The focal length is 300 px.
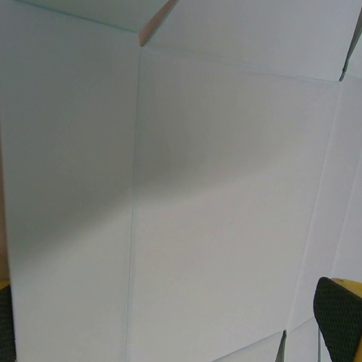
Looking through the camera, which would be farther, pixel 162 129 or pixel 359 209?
pixel 359 209

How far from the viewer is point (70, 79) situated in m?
0.077

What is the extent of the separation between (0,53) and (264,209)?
0.114 m

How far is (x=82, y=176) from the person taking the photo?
3.33 inches

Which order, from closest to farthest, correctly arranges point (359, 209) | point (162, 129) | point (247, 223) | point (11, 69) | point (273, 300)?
1. point (11, 69)
2. point (162, 129)
3. point (247, 223)
4. point (273, 300)
5. point (359, 209)

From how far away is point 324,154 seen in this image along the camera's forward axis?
0.153 meters

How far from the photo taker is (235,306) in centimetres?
14.4

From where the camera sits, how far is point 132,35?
0.083 m

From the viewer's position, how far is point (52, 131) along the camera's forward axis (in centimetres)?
7.7

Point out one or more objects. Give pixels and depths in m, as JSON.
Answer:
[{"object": "sheet", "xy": [235, 189], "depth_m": 0.123}]

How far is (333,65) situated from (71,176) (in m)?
0.126

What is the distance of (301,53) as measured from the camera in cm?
12.3

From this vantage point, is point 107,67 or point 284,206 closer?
point 107,67

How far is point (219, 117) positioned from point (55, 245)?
0.070m

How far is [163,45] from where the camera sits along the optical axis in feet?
0.291

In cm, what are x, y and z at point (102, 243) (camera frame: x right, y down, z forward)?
(-2.5, 2.0, 9.4)

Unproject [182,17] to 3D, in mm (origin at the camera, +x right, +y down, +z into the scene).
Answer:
(1, -50, 89)
